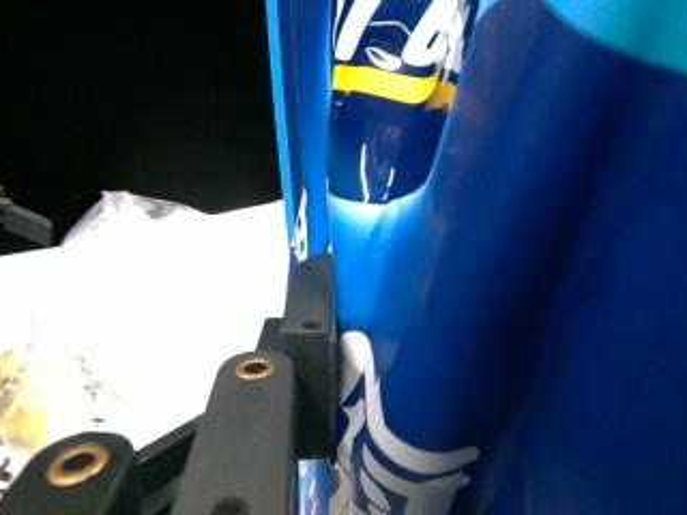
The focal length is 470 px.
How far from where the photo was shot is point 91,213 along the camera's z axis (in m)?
0.45

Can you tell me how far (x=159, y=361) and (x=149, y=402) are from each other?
43 mm

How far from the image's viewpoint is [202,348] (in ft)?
1.46

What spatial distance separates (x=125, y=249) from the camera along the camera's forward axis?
46.0 centimetres

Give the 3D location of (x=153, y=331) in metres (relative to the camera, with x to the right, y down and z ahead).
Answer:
(-0.185, 0.072, 0.455)

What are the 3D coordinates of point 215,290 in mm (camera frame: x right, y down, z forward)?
(-138, 36, 506)

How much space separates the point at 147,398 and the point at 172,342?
2.46 inches

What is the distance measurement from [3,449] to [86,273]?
0.502ft

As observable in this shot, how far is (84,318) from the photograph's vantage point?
0.46 meters

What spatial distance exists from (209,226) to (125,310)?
11.8 centimetres

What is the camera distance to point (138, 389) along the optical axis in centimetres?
40.4

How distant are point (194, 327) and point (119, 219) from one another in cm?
12.7

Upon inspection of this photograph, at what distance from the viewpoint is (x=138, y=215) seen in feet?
1.53

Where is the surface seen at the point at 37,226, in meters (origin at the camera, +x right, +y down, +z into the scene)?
(-0.270, -0.027, 0.412)

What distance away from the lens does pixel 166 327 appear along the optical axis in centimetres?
46.0

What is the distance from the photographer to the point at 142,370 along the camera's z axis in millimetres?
419

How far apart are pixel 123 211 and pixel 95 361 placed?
0.15 m

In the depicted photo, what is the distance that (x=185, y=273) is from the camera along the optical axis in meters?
0.51
